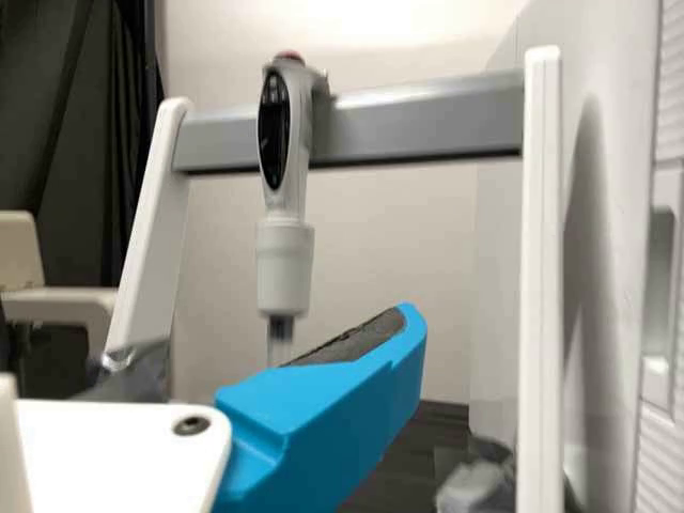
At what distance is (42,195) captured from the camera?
3.107 feet

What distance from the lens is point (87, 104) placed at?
3.242 ft

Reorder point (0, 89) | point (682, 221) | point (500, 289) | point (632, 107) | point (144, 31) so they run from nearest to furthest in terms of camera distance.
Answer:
1. point (682, 221)
2. point (632, 107)
3. point (500, 289)
4. point (0, 89)
5. point (144, 31)

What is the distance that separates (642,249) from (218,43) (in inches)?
41.51

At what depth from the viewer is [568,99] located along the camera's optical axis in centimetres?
31.7

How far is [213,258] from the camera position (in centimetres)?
112.4

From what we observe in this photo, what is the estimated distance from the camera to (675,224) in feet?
0.685

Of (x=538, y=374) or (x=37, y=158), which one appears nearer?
(x=538, y=374)

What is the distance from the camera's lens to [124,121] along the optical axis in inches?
42.34

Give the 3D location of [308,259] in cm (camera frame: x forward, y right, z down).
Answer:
(28.4, -2.0, 0.1)

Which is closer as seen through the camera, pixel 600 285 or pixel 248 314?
pixel 600 285

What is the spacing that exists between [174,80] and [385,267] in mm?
674

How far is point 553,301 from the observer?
23.8 centimetres

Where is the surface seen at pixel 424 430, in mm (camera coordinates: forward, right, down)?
(668, 119, 247)

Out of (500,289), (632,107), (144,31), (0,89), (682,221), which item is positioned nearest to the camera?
(682,221)

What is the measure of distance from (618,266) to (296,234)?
0.178 metres

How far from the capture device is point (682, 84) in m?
0.204

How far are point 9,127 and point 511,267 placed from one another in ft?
3.079

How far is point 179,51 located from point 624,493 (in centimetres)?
117.7

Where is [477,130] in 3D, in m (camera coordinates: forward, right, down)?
(0.278, 0.080, -0.075)

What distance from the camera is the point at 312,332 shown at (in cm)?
104.4

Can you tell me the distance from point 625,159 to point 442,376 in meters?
0.766

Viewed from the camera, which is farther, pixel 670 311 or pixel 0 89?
pixel 0 89
